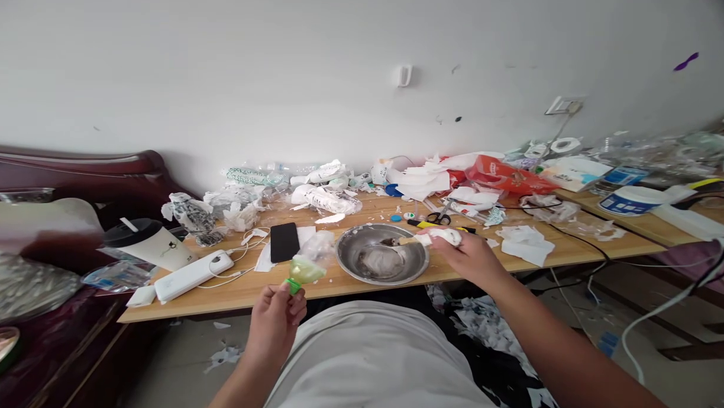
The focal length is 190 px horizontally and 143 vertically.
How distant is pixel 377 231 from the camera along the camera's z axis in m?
0.488

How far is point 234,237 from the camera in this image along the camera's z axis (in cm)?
52.2

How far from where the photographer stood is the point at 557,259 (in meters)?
0.478

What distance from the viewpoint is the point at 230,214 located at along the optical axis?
1.595ft

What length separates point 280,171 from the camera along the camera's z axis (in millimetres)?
673

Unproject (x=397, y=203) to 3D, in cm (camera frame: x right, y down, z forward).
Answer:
(11.6, 0.0, 66.0)

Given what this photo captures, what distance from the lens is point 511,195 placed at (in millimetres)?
697

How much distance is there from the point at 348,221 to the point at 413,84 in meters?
0.598

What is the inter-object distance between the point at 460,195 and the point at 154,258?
83.3cm

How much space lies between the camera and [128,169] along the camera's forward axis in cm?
50.2

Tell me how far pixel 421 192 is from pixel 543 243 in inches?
13.34

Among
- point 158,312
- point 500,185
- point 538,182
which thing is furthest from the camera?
point 538,182

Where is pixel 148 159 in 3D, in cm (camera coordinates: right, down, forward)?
(-67.5, -18.8, 51.5)

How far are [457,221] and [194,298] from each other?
2.301 ft

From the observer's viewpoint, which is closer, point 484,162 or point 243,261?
point 243,261

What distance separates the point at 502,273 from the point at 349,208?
286 mm

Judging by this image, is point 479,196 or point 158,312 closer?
point 158,312

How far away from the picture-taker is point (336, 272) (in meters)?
0.411

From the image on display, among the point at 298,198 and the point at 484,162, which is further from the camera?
the point at 484,162

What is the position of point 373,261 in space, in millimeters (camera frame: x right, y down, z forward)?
(25, 182, 452)

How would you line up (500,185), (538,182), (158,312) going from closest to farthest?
(158,312) < (500,185) < (538,182)

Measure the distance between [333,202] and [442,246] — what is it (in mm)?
247

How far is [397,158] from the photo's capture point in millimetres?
787
